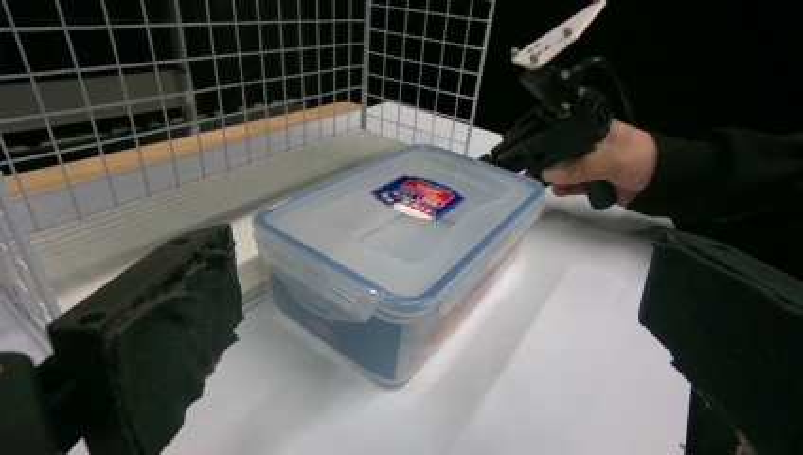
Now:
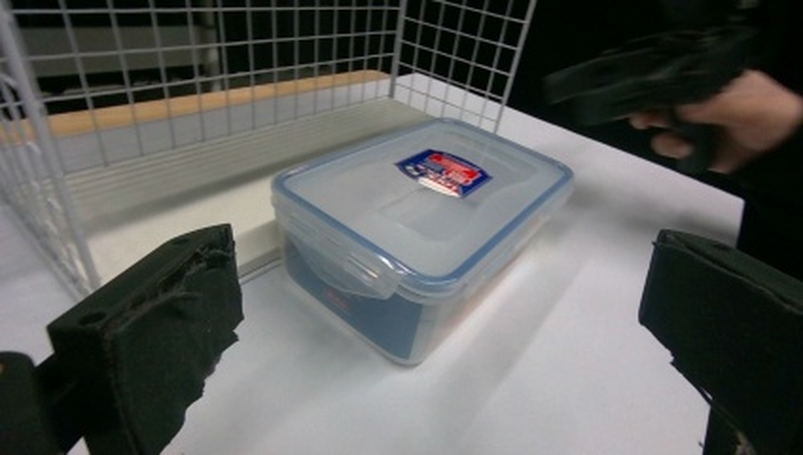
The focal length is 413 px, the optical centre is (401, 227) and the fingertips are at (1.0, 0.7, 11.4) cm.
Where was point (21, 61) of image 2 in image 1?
out of view
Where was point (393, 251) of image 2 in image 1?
[370, 276]
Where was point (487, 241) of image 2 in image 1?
[461, 260]
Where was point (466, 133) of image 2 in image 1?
[440, 157]
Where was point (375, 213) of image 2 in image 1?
[353, 241]
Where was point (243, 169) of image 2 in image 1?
[219, 211]
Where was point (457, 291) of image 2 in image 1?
[432, 309]
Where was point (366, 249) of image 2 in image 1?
[344, 276]
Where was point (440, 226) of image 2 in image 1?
[415, 249]
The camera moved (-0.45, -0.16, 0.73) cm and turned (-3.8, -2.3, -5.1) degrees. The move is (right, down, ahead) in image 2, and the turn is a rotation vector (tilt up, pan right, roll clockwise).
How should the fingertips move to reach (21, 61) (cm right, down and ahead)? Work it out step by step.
In image 1: out of view, so can't triangulate
Depth by eye ≈ 13.0 cm
Right of the camera ≈ -12.1 cm
Down from the camera ≈ -5.3 cm
Offset = (right, down, depth) − fingertips = (-12.1, -5.3, 13.0) − (1.0, 0.7, 11.4) = (-13.1, -6.0, 1.6) cm
Between the fingers? no
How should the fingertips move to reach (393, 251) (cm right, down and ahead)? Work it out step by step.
In image 1: (370, 276)
Lens distortion: small
Corrected for the turn = (370, 276) rotated by (3.8, 2.3, 5.1) degrees = (384, 246)
Disparity in x = 384 − 393 = -9 px, too small to triangulate
Depth by eye ≈ 19.3 cm
Right of the camera = (x − centre x) × depth / focal length = (393 − 401) × 19.3 / 413 = -0.4 cm
Down from the camera = (y − centre y) × depth / focal length = (251 − 227) × 19.3 / 413 = 1.1 cm
Offset = (right, down, depth) − fingertips = (-0.4, 1.1, 19.3) − (1.0, 0.7, 11.4) = (-1.4, 0.4, 7.9) cm
Between the fingers? no
